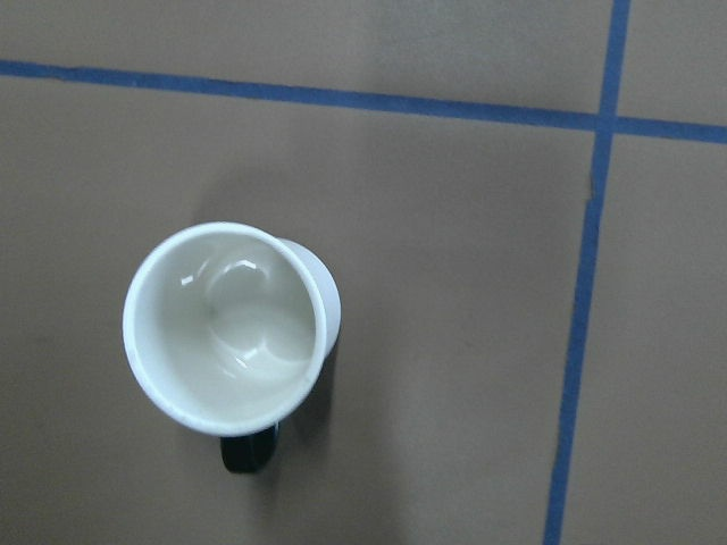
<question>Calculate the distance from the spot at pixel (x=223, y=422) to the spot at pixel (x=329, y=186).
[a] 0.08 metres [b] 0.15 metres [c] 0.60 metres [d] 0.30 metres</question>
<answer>[b] 0.15 metres</answer>
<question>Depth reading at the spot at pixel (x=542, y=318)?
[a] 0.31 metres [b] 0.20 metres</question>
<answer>[a] 0.31 metres</answer>
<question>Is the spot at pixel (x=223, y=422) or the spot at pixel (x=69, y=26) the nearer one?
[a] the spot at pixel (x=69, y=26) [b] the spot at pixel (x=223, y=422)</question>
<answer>[b] the spot at pixel (x=223, y=422)</answer>
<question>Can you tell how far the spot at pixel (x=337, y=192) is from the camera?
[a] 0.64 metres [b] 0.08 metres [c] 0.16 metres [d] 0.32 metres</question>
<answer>[d] 0.32 metres</answer>
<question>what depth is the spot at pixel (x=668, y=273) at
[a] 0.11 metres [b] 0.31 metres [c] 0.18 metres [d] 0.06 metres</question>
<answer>[b] 0.31 metres</answer>
